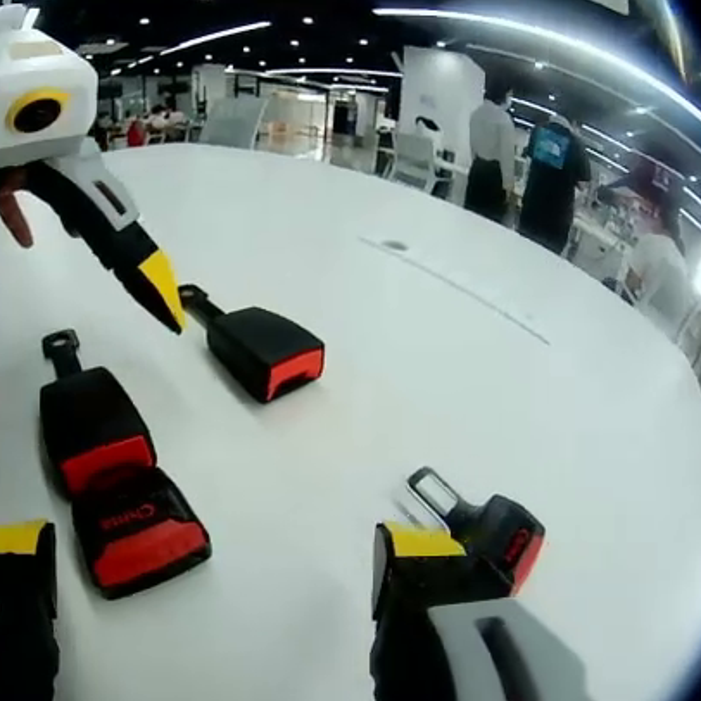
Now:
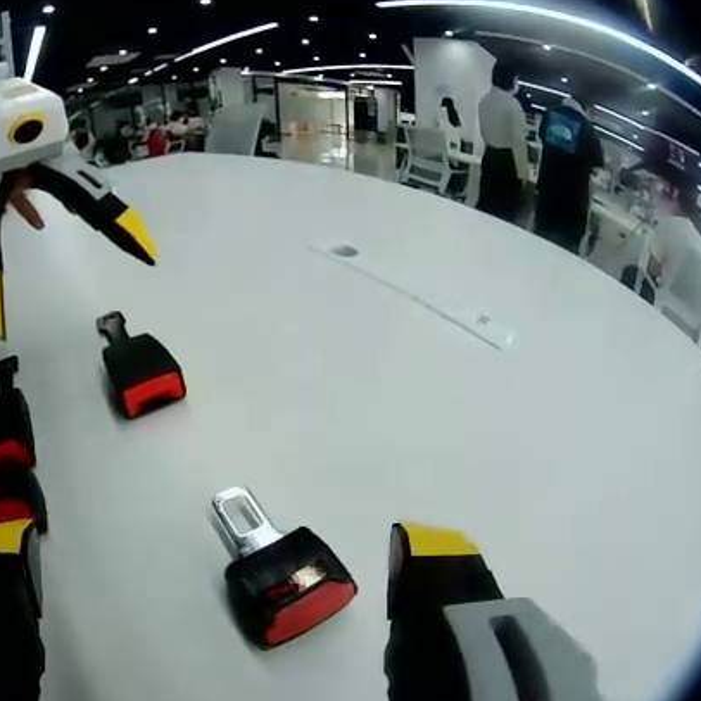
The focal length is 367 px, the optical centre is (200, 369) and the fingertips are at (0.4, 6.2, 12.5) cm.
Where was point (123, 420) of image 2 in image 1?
[256, 403]
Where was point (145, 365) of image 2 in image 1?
[286, 340]
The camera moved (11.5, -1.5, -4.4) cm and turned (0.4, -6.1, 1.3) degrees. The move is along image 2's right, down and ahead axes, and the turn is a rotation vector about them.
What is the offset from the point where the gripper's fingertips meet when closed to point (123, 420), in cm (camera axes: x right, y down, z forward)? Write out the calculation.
Match in image 1: (256, 403)
Lens distortion: small
Without the rotation = (256, 403) rotated by (-0.4, 6.1, -1.3) degrees = (298, 405)
Shift in x = 298 - 123 = 175 px
Pixels from centre = 298 - 200 = 98 px
Depth = (focal length · move right - pixels from centre · move ahead) / shift = (367 · 11.5 - 98 · (-4.4)) / 175 = (4220.5 - (-431.2)) / 175 = 4651.7 / 175 = 26.6 cm
Right of the camera ≈ -5.7 cm
Down from the camera ≈ 3.8 cm
Offset = (right, down, depth) - fingertips = (-5.7, 3.8, 26.6) - (0.4, 6.2, 12.5) = (-6.1, -2.4, 14.1) cm
Between the fingers? no
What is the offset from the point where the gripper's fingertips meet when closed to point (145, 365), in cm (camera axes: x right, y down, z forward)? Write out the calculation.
Match in image 1: (286, 340)
Lens distortion: small
Without the rotation = (286, 340) rotated by (-0.4, 6.1, -1.3) degrees = (328, 339)
Shift in x = 328 - 145 = 183 px
Pixels from centre = 328 - 200 = 128 px
Depth = (focal length · move right - pixels from centre · move ahead) / shift = (367 · 11.5 - 128 · (-4.4)) / 183 = (4220.5 - (-563.2)) / 183 = 4783.7 / 183 = 26.1 cm
Right of the camera = (x - centre x) · depth / focal length = (145 - 200) · 26.1 / 367 = -3.9 cm
Down from the camera = (y - centre y) · depth / focal length = (365 - 369) · 26.1 / 367 = -0.3 cm
Offset = (right, down, depth) - fingertips = (-3.9, -0.3, 26.1) - (0.4, 6.2, 12.5) = (-4.3, -6.5, 13.6) cm
Between the fingers? no
